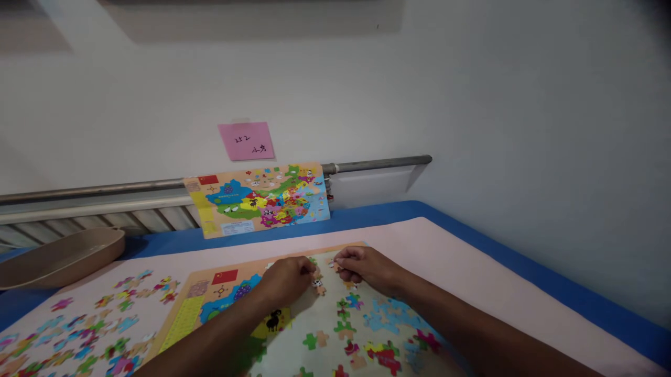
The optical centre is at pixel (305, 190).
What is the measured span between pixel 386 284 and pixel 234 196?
1.569 feet

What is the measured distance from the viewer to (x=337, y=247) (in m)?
0.450

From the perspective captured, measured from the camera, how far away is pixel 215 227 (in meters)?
0.553

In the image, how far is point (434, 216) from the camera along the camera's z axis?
527mm

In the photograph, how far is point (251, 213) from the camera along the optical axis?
1.786 ft

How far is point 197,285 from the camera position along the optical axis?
37.3 centimetres

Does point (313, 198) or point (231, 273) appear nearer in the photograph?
point (231, 273)

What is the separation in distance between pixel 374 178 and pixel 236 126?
55.1 cm

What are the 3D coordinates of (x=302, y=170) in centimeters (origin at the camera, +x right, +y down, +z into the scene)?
(-1.0, -8.3, 52.8)

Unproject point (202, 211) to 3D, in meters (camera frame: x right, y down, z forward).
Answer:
(-0.336, 0.094, 0.540)

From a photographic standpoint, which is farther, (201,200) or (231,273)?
(201,200)

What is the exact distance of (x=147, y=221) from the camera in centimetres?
59.1

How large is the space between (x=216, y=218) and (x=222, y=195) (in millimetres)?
110

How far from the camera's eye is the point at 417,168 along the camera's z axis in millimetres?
668

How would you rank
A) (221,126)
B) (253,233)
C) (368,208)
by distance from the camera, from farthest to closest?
(368,208)
(253,233)
(221,126)

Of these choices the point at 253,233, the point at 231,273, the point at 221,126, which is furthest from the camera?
the point at 253,233

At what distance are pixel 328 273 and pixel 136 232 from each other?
703 millimetres

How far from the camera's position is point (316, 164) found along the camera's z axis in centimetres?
52.8

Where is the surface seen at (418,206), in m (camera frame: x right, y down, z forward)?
(0.395, 0.075, 0.575)

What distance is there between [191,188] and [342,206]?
56.6 cm

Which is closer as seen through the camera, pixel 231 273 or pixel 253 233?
pixel 231 273

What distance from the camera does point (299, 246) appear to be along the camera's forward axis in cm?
46.7

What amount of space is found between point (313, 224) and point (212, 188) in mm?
364
